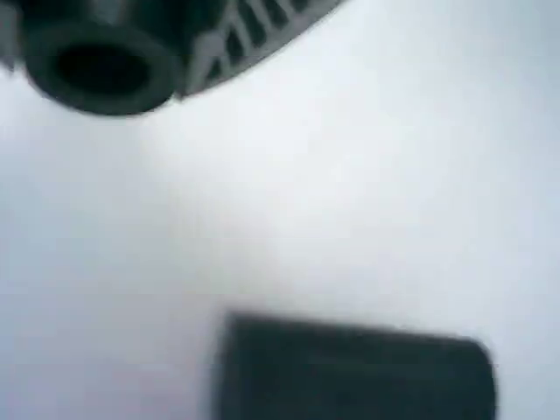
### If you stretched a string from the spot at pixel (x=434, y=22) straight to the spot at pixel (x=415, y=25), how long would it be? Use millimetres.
7 millimetres

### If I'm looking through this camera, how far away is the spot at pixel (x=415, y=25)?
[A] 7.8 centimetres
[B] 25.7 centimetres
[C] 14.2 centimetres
C

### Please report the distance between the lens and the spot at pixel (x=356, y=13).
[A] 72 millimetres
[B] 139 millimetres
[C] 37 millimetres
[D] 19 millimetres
B

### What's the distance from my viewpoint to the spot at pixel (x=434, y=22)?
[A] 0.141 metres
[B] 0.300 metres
A

